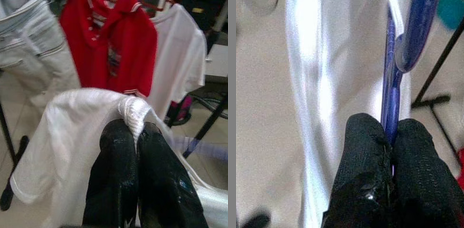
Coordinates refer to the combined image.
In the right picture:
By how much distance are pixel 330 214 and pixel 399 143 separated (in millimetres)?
32

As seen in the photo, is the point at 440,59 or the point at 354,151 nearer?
the point at 354,151

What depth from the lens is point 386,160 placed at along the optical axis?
67 mm

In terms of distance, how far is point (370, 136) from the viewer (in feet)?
0.244

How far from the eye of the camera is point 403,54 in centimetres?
6.4

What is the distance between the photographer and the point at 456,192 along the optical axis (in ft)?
0.202

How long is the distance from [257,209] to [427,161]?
814 mm

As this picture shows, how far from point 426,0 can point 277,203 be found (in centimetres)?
83.0

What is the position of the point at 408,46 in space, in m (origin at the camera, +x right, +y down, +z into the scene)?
(0.015, -0.018, 0.061)

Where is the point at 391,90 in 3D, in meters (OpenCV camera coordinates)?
(0.016, -0.009, 0.090)

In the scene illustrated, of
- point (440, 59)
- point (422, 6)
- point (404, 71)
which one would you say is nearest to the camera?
point (422, 6)

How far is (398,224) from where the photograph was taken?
63mm

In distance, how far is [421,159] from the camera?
6.8 cm

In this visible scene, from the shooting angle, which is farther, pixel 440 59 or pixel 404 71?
pixel 440 59

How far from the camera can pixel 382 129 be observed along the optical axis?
8.1 centimetres

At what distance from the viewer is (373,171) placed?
62 millimetres

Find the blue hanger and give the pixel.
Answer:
(407, 45)
